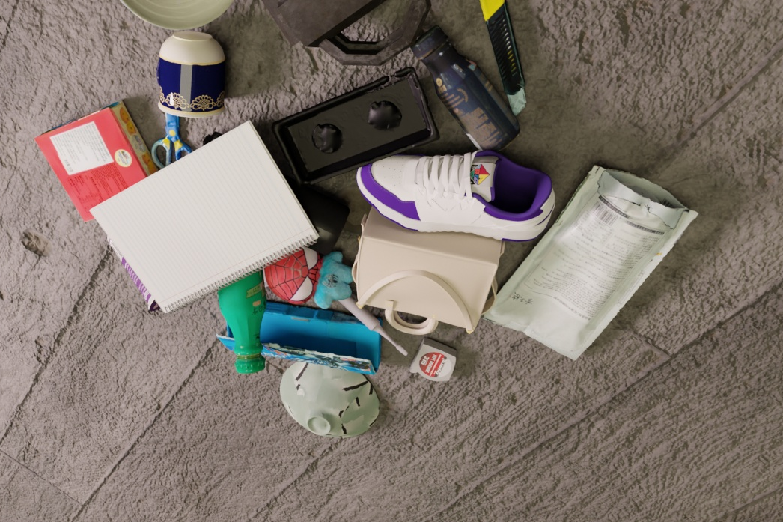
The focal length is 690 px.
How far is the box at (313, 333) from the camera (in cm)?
104.6
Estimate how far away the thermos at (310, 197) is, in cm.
92.7
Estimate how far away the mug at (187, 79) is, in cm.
87.4
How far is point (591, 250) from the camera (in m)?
0.859
